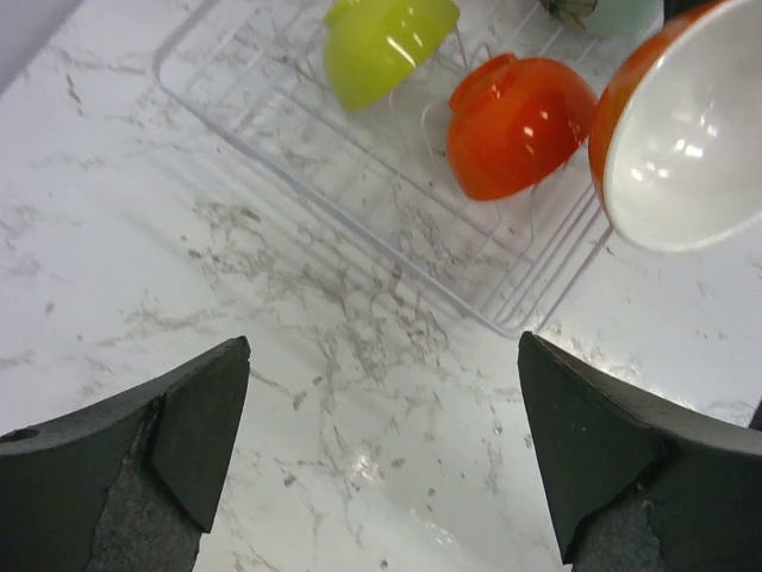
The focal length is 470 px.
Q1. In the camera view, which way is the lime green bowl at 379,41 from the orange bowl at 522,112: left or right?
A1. Left.

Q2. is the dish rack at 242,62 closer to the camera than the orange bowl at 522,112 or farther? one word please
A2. Farther.

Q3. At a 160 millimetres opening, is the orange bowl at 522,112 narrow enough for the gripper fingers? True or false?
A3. True.

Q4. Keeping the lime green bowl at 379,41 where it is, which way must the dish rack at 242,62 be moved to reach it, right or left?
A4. Right.

